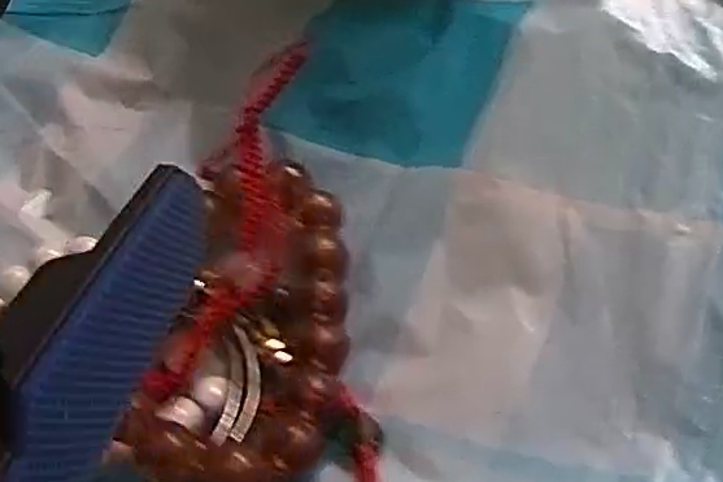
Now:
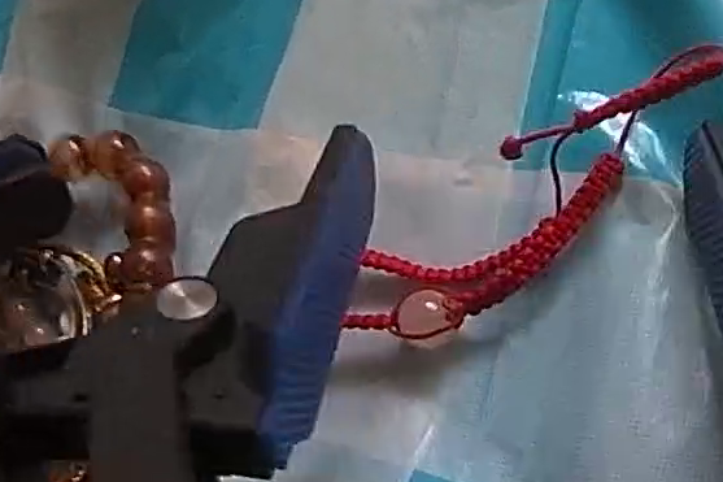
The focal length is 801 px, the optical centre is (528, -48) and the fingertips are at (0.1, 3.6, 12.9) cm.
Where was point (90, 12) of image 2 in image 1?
[219, 25]
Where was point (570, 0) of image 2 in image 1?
out of view
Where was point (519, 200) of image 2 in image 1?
out of view
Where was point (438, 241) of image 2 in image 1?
[658, 279]
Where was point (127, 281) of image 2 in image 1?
[297, 313]
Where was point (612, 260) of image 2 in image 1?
out of view
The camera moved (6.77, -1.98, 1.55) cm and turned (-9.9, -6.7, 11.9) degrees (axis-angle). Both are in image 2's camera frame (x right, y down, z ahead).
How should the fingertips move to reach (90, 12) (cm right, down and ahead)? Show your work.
Same point in image 1: (219, 25)
Lens distortion: too large to triangulate
Estimated depth ≈ 19.7 cm
Right of the camera ≈ -12.1 cm
Down from the camera ≈ 1.7 cm
From the fingertips = (right, down, depth) − fingertips = (-12.1, 1.7, 19.7) − (0.1, 3.6, 12.9) = (-12.2, -1.9, 6.8) cm
Between the fingers? no
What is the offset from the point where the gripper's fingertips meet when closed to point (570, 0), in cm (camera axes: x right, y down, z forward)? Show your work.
Same point in image 1: out of view, so can't triangulate
Estimated depth ≈ 15.0 cm
Right of the camera = (x − centre x) × depth / focal length = (570 − 528) × 15.0 / 801 = 0.8 cm
Down from the camera = (y − centre y) × depth / focal length = (0 − (-48)) × 15.0 / 801 = 0.9 cm
From the fingertips = (right, down, depth) − fingertips = (0.8, 0.9, 15.0) − (0.1, 3.6, 12.9) = (0.7, -2.7, 2.1) cm
Between the fingers? no
